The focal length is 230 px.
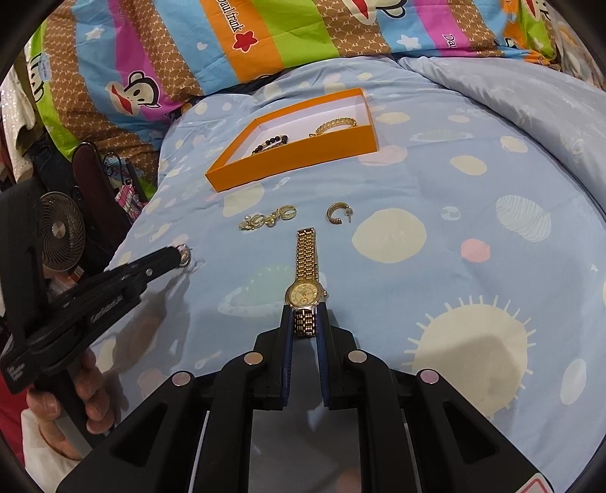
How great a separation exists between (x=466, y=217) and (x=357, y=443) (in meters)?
0.144

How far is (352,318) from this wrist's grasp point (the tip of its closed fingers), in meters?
0.027

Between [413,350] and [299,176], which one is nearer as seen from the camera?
[413,350]

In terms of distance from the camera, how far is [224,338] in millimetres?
138

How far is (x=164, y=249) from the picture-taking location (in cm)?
17.3

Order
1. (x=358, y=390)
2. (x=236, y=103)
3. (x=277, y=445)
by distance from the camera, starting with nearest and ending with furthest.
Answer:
(x=358, y=390)
(x=277, y=445)
(x=236, y=103)

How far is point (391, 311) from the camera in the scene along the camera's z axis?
0.112 m

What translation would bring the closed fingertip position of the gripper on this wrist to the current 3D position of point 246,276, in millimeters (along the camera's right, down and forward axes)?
(-43, -21, 37)

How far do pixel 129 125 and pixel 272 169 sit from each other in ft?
2.195

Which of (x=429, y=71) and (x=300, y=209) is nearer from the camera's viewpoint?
(x=300, y=209)

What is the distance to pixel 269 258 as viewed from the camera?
16.8 cm

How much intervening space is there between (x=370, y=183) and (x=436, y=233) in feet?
0.247

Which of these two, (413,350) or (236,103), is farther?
(236,103)

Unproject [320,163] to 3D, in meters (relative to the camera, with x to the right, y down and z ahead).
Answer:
(0.017, -0.095, 0.232)

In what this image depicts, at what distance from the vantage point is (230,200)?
9.92 inches

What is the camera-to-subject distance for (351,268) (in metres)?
0.138

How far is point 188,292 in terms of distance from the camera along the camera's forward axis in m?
0.180

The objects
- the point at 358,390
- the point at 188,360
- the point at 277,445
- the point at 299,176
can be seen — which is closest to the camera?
the point at 358,390

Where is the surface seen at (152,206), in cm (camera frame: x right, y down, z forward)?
(-30.5, -9.9, 39.7)

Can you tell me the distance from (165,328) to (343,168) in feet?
0.697

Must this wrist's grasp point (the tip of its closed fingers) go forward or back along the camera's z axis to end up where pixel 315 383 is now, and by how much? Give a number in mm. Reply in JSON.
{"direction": "back", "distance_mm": 27}

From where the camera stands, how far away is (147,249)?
27.6cm

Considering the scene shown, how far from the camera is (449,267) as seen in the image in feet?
0.370

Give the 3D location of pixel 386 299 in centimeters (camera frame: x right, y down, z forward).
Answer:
(4.3, 2.3, 11.7)

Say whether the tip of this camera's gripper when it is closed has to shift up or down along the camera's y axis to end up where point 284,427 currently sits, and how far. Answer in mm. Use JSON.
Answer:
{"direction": "down", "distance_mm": 46}

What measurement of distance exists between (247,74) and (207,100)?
6.11 inches

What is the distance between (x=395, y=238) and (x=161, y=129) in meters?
0.859
